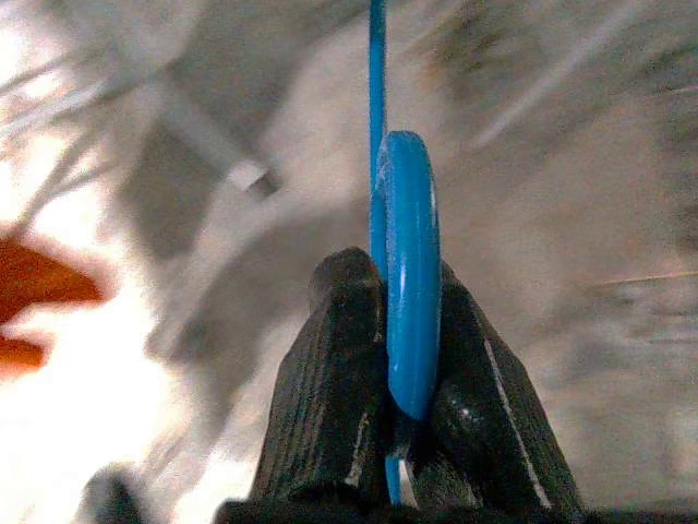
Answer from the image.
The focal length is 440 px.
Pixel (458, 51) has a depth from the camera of 79.4 cm.
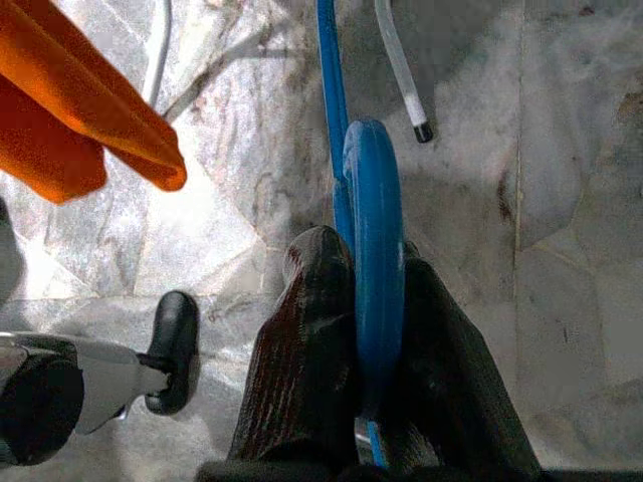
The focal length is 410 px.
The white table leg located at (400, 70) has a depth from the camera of 63.0 cm.
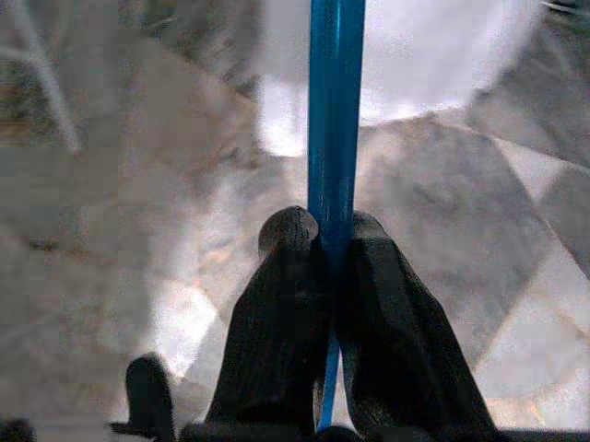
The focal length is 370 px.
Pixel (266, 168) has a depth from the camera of 75.3 cm.
